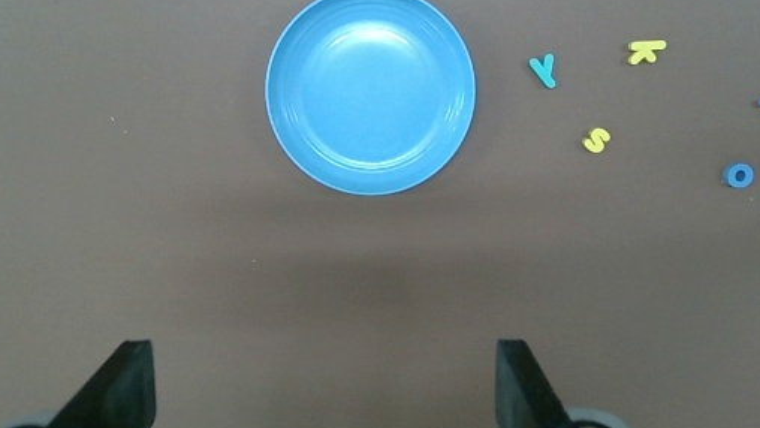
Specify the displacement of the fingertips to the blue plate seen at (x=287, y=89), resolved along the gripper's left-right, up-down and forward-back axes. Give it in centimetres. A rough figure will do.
6 cm left, then 7 cm up, then 40 cm forward
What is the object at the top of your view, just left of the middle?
It is a round blue plate.
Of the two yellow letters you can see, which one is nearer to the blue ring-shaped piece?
S
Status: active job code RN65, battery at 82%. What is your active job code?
My active job code is RN65.
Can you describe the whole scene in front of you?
I see a plain brownish-grey surface with a round blue plate near the top. To the right of it are a few small letter-shaped pieces in yellow, turquoise and blue. The dark tips of my gripper show at the bottom edge.
